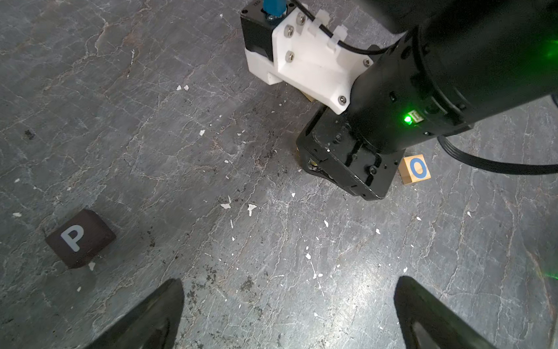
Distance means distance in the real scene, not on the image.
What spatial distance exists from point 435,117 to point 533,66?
0.037m

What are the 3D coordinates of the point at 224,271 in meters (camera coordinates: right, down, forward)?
(-0.048, 0.081, 0.203)

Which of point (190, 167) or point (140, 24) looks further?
point (140, 24)

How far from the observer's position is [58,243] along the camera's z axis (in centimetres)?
17.3

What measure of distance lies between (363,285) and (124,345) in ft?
0.700

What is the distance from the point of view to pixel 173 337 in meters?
0.094

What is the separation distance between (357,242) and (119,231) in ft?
0.741

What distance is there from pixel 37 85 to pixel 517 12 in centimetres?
33.5

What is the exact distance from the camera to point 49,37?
0.224m

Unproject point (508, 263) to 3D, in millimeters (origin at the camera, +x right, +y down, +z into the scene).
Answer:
(293, 106, 268)

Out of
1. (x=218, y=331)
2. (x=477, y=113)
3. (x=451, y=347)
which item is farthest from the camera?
(x=218, y=331)

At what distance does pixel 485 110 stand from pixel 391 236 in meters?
0.179

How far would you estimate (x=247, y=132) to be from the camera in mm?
242

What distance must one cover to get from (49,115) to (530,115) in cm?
65.7

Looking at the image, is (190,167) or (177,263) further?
(190,167)

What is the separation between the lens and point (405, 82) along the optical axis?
105 mm

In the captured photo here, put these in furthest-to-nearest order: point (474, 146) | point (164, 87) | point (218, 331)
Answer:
point (474, 146) → point (164, 87) → point (218, 331)

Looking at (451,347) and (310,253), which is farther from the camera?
(310,253)

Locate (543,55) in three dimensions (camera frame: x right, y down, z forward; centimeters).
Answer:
(9.0, -3.8, 6.9)

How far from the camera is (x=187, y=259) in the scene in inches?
7.88

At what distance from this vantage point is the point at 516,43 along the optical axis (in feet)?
0.233

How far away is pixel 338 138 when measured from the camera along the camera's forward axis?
146 mm

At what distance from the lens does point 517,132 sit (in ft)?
1.098
